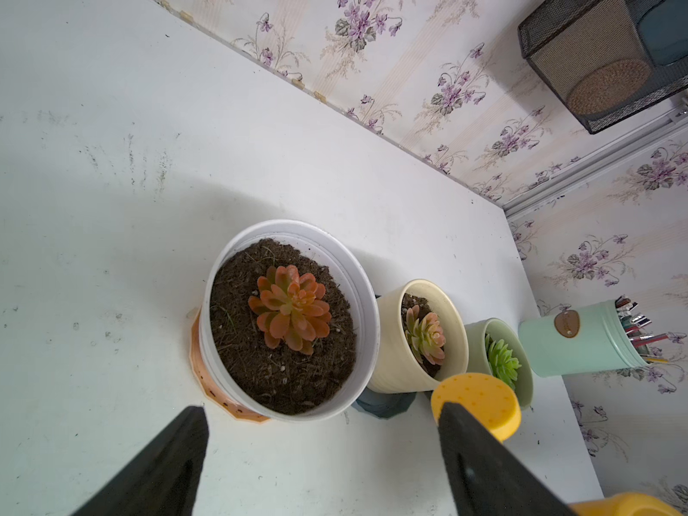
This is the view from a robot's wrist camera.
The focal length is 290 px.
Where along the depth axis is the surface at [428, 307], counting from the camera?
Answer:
The depth is 35.0 centimeters.
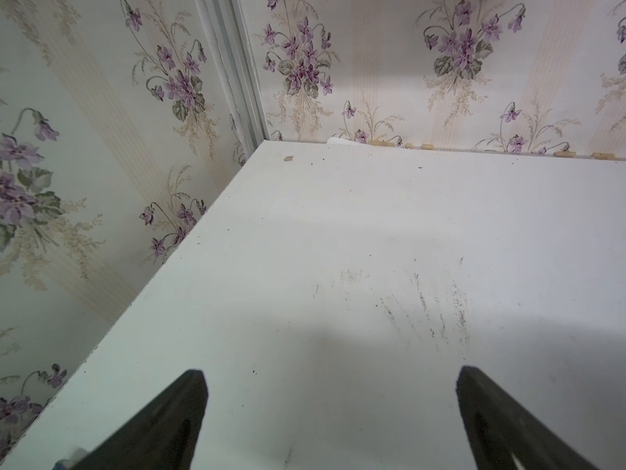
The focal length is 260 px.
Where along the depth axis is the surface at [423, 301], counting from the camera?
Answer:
The depth is 22.2 centimeters.
